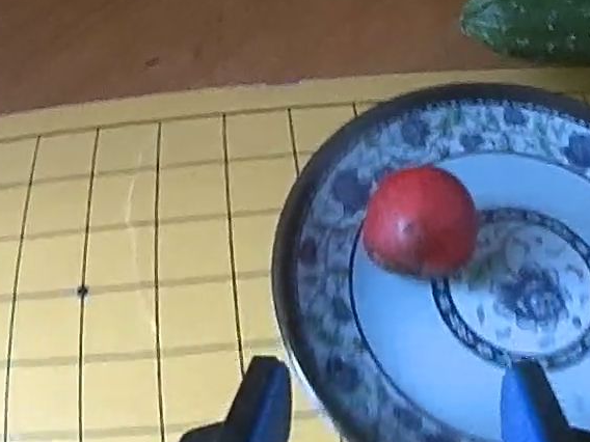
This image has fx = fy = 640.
Q: if the fingers only open to 2.9 inches, is the round red fruit at 420,220 narrow enough for them? Reply YES or NO.
A: YES.
Q: Would the round red fruit at 420,220 need to be nudged right or left to be horizontally centred in the image?
A: Left.
